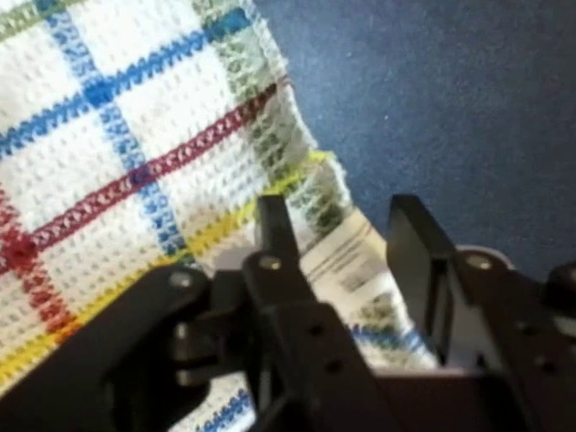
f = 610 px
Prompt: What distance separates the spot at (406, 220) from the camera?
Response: 0.158 m.

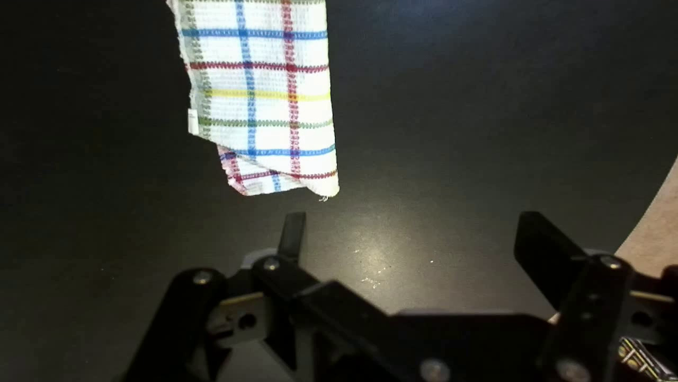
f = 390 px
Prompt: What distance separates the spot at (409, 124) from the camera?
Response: 0.433 m.

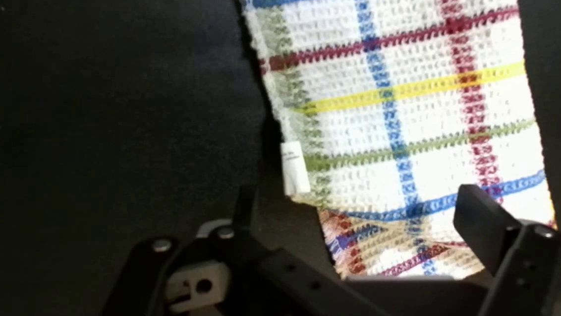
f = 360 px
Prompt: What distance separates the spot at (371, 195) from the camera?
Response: 0.173 m.

